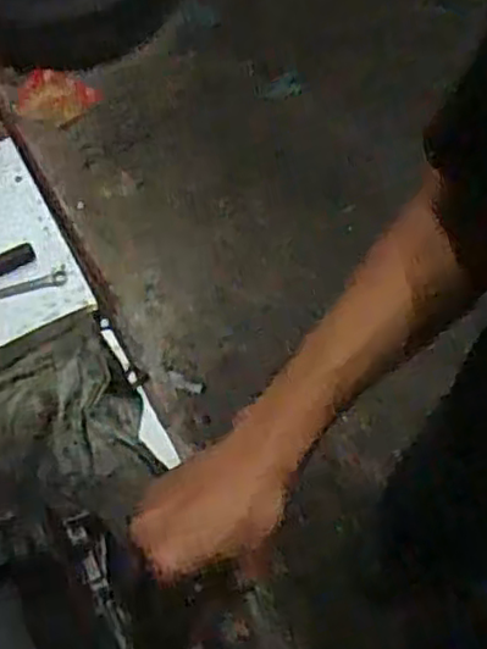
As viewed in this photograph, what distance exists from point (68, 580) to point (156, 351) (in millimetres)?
970

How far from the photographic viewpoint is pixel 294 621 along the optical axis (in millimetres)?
678

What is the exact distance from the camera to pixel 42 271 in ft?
2.726

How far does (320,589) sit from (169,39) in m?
1.298

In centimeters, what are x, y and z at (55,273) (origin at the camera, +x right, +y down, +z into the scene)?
(-19.8, -5.4, 82.8)

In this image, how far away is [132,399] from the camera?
75.5 cm

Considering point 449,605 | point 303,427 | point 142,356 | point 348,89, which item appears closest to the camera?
point 303,427

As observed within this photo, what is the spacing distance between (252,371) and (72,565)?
992 millimetres

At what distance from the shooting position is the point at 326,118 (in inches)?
64.93

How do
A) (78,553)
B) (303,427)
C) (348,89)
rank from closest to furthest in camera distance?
(303,427)
(78,553)
(348,89)

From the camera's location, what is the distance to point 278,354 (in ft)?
5.039

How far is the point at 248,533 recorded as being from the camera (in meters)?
0.439

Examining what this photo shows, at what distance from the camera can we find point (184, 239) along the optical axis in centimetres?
161.5

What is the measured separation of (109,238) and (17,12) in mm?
513

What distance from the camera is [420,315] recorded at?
476 mm

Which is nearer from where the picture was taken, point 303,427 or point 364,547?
point 303,427

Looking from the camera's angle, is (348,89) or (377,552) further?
(348,89)

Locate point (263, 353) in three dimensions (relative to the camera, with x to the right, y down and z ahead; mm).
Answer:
(38, 55, 1538)

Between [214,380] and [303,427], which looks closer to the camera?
[303,427]

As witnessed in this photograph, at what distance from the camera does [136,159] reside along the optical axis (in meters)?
1.762

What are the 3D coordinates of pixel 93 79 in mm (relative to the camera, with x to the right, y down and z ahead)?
(-331, -539, 1701)

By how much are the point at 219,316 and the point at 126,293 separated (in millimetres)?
191

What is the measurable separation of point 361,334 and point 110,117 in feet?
4.543
